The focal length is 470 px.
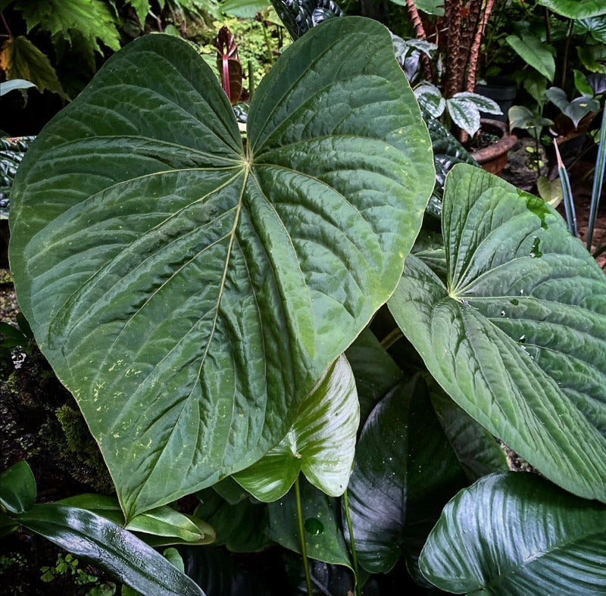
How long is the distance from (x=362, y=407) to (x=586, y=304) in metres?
0.41

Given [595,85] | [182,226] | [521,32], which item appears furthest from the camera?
[521,32]

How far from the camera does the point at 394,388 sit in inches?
30.8

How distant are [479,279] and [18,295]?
658 mm

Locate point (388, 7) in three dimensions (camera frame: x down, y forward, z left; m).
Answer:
(-1.48, 2.40, -0.44)

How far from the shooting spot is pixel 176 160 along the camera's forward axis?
0.62 m

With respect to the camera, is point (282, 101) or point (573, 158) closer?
point (282, 101)

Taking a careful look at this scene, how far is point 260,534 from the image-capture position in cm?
79

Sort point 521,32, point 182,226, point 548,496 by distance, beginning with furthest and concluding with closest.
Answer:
point 521,32 → point 548,496 → point 182,226

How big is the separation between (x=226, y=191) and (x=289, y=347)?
248 mm

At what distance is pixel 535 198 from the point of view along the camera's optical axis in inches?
34.1

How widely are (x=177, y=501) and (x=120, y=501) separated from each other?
0.56 m

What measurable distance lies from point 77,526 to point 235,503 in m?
0.26

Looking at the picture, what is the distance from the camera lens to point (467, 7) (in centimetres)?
167

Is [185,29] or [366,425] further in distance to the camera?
[185,29]

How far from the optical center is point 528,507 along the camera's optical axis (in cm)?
67

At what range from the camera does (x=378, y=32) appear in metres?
0.57

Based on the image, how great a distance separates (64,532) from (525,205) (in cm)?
85

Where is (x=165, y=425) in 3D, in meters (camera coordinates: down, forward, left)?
(0.12, 0.46, 0.13)

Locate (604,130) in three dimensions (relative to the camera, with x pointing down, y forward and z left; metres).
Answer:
(-0.38, 1.06, -0.68)

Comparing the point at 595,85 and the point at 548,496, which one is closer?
the point at 548,496

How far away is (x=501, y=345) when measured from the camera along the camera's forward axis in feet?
2.22

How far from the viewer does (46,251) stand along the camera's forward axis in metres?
0.53
